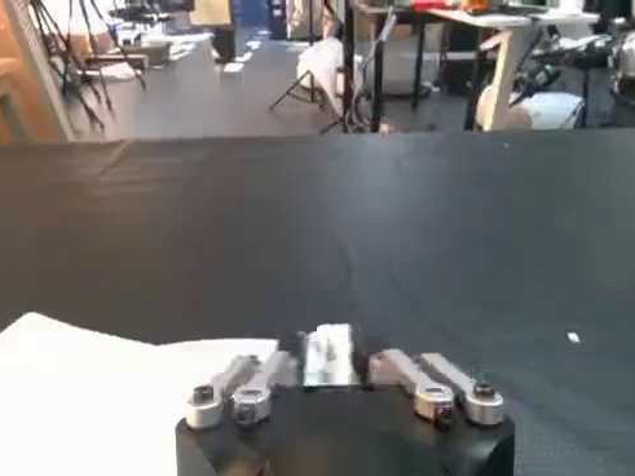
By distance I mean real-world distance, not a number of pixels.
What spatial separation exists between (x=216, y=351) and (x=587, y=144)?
444mm

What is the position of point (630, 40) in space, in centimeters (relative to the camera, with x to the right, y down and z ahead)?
(87.3, -54.9, 120.6)

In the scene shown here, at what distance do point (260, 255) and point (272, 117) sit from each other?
314.2 cm

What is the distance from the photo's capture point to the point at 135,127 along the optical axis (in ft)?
10.378

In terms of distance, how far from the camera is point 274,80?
4.260m

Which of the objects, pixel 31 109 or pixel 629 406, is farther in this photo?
pixel 31 109

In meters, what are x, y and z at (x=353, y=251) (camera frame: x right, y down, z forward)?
(0.025, 0.010, 0.300)

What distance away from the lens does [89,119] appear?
3169 mm

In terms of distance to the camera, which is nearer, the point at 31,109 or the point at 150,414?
the point at 150,414

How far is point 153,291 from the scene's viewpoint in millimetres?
266

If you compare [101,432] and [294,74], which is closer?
[101,432]

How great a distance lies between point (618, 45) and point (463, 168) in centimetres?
115.8

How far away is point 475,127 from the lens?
96.60 inches

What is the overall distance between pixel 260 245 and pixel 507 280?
16.7 centimetres

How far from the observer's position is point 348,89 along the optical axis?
2195 millimetres

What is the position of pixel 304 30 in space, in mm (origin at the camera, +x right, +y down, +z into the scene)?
(-191, -3027, 6285)

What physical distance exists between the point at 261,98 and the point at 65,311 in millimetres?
3702

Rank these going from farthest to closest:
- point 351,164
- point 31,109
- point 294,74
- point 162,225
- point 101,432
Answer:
point 294,74
point 31,109
point 351,164
point 162,225
point 101,432

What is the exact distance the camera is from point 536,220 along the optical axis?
331 millimetres

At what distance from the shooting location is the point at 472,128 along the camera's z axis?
7.441ft

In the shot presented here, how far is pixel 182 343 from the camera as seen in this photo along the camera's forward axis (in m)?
0.229

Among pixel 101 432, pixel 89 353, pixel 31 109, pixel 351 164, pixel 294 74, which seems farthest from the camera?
pixel 294 74

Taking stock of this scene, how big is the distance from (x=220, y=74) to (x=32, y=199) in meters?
4.629
